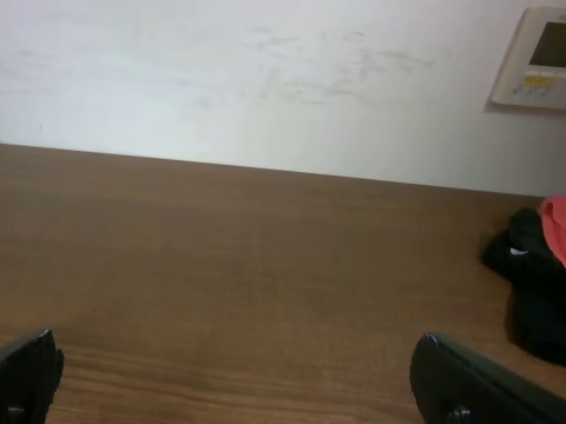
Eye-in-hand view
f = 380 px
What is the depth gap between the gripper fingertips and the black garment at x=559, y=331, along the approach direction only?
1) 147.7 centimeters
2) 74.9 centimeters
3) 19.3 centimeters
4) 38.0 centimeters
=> 3) 19.3 centimeters
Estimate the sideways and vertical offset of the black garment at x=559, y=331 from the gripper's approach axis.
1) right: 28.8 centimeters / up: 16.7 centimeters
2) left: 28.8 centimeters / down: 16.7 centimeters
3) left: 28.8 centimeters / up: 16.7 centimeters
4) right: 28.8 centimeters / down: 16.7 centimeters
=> 4) right: 28.8 centimeters / down: 16.7 centimeters
